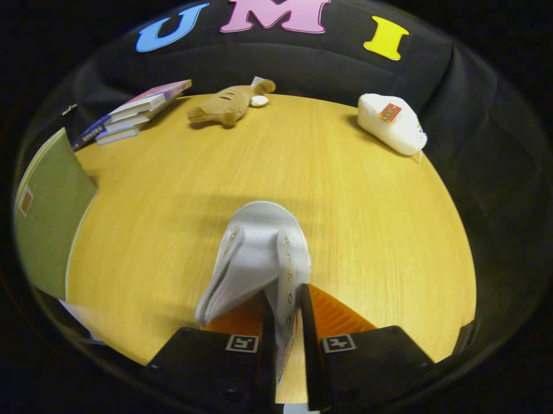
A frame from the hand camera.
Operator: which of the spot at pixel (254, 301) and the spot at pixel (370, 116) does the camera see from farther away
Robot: the spot at pixel (370, 116)
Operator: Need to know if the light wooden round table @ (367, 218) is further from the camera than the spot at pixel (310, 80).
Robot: no
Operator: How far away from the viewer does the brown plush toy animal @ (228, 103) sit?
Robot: 33.0 cm
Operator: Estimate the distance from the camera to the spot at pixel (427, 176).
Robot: 31.6 cm
